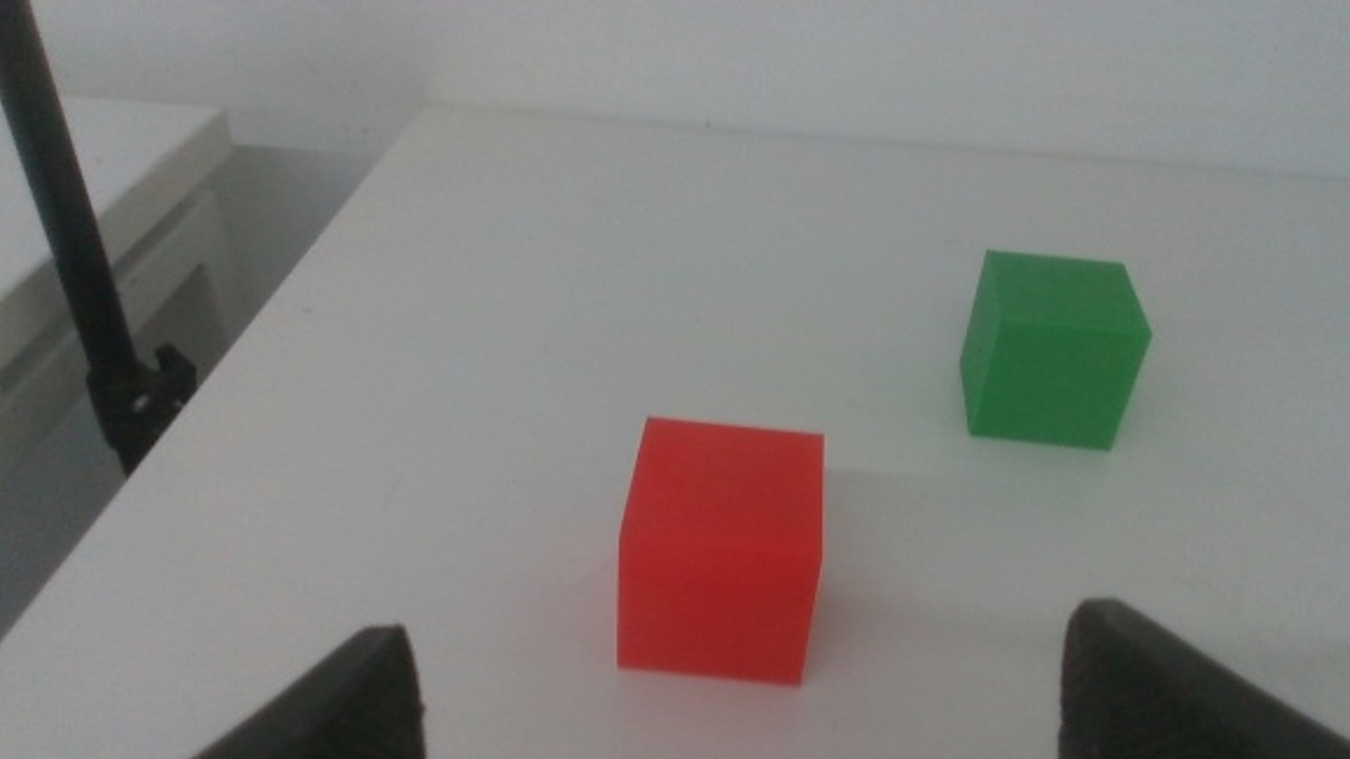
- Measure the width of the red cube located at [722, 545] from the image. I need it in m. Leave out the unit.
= 0.049
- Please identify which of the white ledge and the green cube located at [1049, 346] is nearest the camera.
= green cube
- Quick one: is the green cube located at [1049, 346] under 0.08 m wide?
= yes
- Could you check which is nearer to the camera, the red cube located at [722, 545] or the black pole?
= red cube
